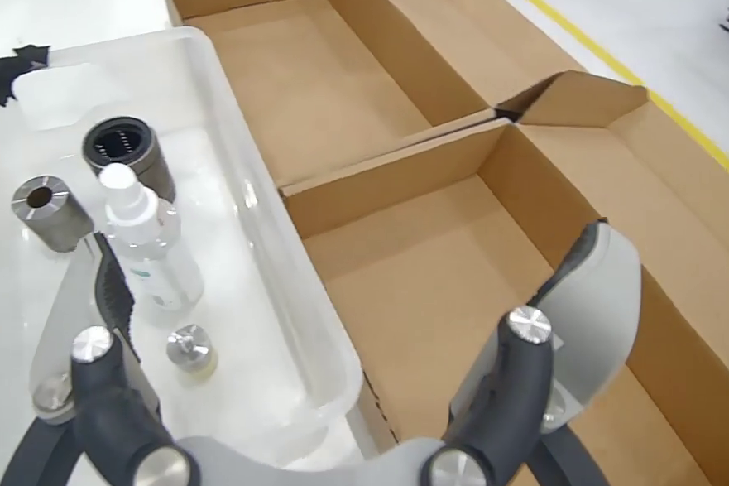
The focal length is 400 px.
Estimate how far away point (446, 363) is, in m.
0.287
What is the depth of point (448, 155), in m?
0.331
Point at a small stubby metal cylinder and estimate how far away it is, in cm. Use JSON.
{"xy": [41, 204], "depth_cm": 28.6}
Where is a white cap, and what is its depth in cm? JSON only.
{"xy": [130, 204], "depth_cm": 19.5}
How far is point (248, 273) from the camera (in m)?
0.315
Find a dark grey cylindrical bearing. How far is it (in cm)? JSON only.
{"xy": [119, 140], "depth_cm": 30.0}
